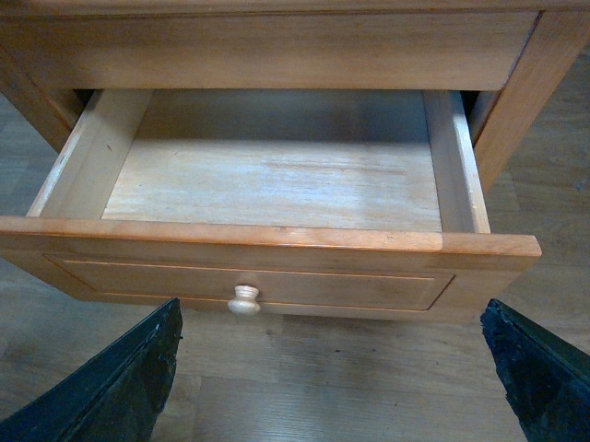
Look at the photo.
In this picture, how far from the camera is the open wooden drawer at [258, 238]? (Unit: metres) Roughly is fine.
It's about 0.22 metres away.

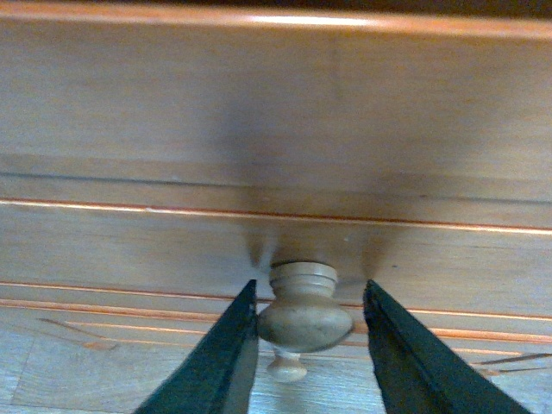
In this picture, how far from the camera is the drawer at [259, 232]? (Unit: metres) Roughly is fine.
It's about 0.08 metres away.

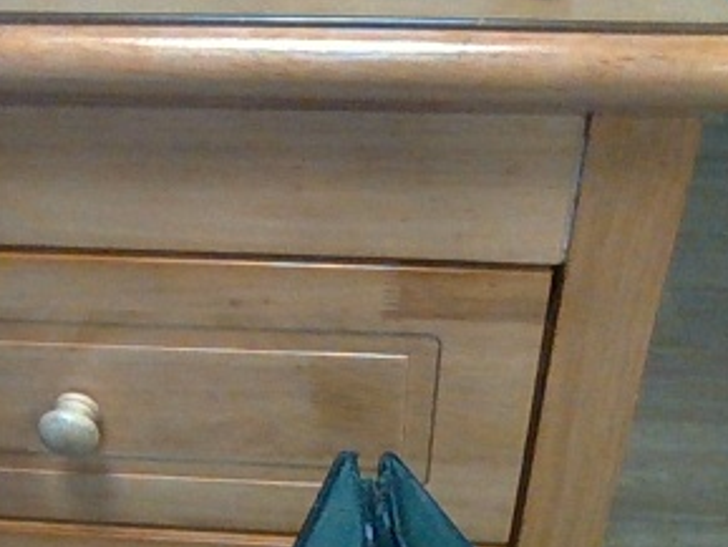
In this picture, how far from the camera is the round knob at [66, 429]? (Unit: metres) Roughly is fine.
It's about 0.39 metres away.

